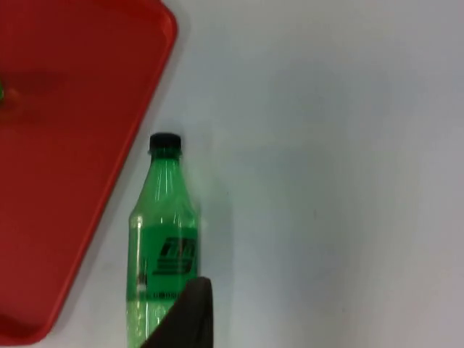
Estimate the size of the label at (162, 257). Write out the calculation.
Physical span ≈ 6.1 cm
Edge pixels: (161, 301), (163, 226)
Span in pixels = √((163 − 161)² + (301 − 226)²) = 75 px
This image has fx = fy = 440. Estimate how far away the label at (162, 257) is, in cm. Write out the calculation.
Depth = focal length × physical span / span in pixels = 440 × 6.1 / 75 = 35.8 cm
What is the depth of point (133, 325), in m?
0.36
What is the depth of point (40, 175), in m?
0.45
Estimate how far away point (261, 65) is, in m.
0.45
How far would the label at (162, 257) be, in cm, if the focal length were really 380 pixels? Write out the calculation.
Depth = focal length × physical span / span in pixels = 380 × 6.1 / 75 = 30.9 cm
